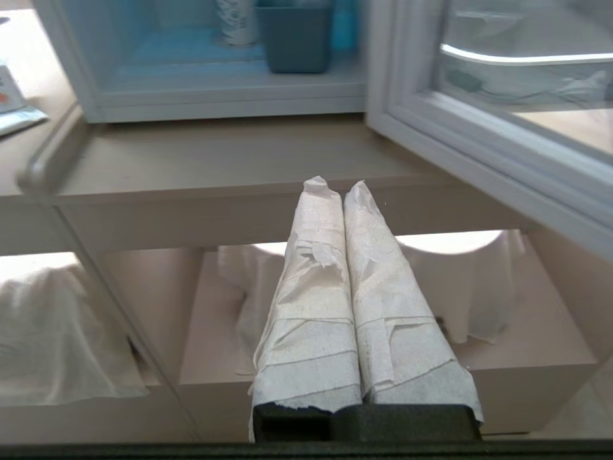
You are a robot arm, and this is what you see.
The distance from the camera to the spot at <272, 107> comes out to 50 centimeters.
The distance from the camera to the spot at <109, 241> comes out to 51 centimeters.
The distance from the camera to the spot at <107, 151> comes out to 50 centimeters.
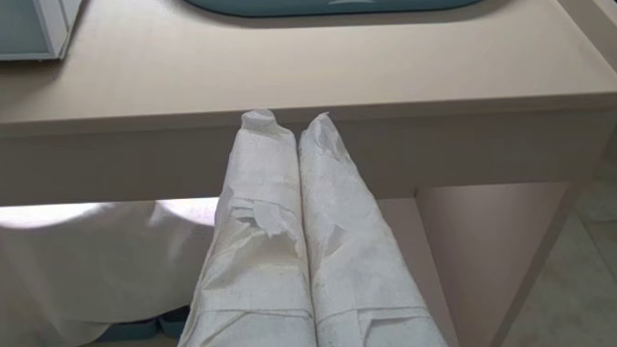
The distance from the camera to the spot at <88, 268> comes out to 73 centimeters.
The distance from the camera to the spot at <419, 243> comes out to 100 centimeters.
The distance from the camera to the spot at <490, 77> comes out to 49 centimeters.
